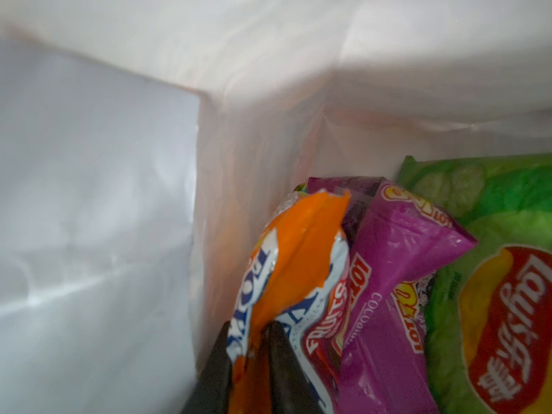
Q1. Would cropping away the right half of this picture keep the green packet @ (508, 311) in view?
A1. no

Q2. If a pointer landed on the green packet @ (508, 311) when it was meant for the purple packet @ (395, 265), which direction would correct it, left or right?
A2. left

